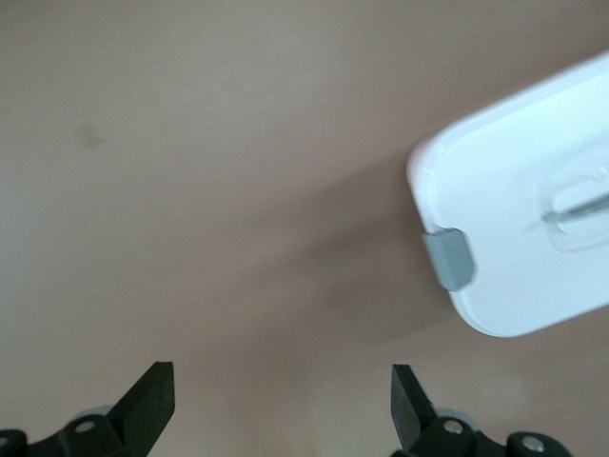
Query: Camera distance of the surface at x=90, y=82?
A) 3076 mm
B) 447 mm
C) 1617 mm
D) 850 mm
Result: B)
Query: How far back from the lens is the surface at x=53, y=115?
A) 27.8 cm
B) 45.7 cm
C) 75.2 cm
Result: B)
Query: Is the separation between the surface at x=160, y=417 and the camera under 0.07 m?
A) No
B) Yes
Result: A)
